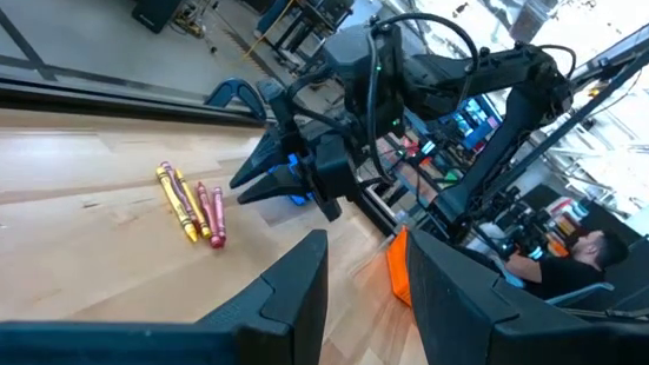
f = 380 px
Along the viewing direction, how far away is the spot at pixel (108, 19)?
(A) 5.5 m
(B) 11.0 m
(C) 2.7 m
(C)
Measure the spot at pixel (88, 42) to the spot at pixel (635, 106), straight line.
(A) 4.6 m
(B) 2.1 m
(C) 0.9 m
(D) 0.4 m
(A)
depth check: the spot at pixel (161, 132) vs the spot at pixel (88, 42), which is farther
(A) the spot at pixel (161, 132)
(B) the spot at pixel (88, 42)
(B)
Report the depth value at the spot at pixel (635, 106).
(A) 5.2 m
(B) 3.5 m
(B)
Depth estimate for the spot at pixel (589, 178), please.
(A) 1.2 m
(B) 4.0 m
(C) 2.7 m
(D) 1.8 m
(B)
